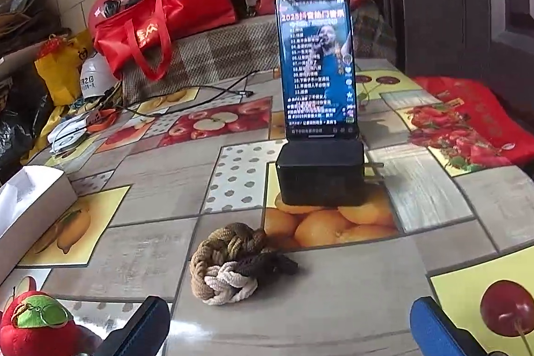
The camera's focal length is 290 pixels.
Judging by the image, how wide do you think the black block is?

I'd estimate 6.4 cm.

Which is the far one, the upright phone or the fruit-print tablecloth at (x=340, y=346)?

The more distant is the upright phone.

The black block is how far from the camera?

That's 20.7 cm.

